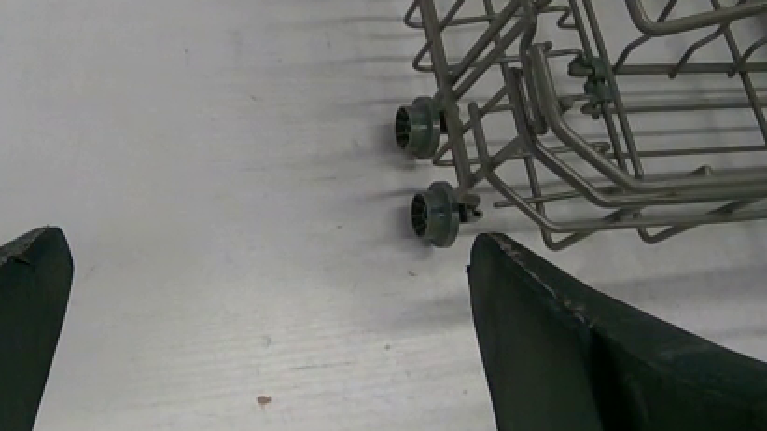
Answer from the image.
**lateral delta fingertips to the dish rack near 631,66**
Right by 0.223 m.

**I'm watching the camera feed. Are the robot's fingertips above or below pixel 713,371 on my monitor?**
Above.

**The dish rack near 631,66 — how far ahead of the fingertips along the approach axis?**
0.269 m.

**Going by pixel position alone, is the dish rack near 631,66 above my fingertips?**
Yes.

